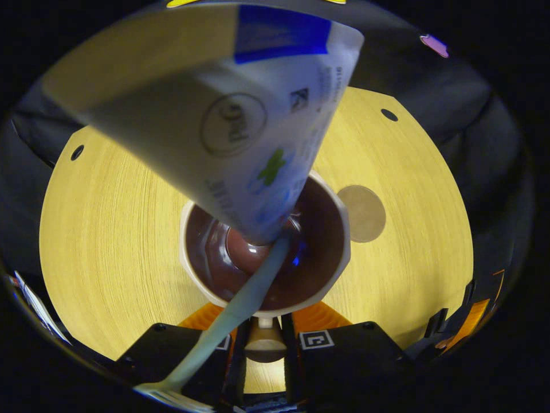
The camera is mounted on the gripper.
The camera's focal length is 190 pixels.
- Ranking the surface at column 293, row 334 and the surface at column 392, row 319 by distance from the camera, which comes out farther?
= surface at column 392, row 319
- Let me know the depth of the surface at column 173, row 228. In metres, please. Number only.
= 0.214
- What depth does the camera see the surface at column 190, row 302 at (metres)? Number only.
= 0.192
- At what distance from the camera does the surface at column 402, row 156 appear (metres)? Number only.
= 0.275
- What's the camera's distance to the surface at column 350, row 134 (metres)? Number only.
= 0.272
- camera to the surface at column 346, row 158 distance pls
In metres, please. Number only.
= 0.258
